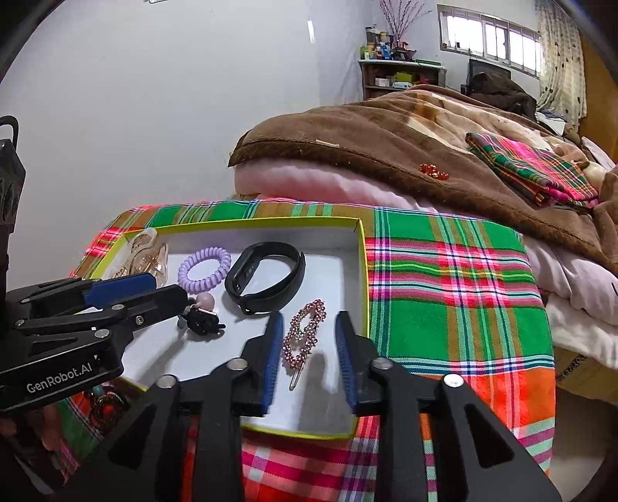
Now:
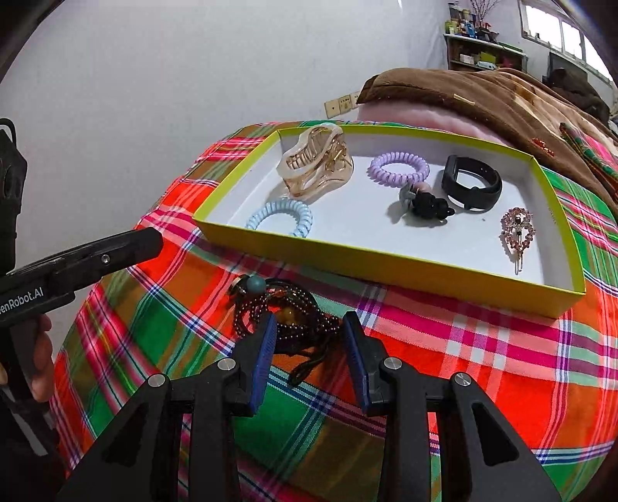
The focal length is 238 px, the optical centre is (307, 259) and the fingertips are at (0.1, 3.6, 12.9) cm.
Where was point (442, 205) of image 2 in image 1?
[208, 322]
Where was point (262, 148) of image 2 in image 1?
[112, 253]
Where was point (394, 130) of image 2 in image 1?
[202, 226]
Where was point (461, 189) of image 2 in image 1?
[237, 297]
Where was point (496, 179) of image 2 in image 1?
[295, 265]
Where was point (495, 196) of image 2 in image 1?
[285, 293]
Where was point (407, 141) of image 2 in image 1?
[216, 234]
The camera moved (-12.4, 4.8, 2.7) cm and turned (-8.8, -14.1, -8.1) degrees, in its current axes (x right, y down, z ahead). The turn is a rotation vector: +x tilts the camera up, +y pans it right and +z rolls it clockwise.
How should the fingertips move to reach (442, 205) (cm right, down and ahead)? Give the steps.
Match in image 1: (208, 322)
Lens distortion: too large to triangulate
Depth by eye ≈ 13.9 cm
Right of the camera ≈ 9.1 cm
Down from the camera ≈ -3.7 cm
Offset = (right, down, depth) - fingertips = (9.1, -3.7, 13.9) - (0.1, 3.6, 12.9) = (9.0, -7.3, 1.0) cm
Would the fingertips close on that exact spot? no
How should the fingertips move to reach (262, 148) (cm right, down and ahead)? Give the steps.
Match in image 1: (112, 253)
Lens distortion: too large to triangulate
Depth by eye ≈ 22.9 cm
Right of the camera ≈ -4.7 cm
Down from the camera ≈ -11.7 cm
Offset = (right, down, depth) - fingertips = (-4.7, -11.7, 22.9) - (0.1, 3.6, 12.9) = (-4.8, -15.3, 10.0) cm
Would the fingertips close on that exact spot? no
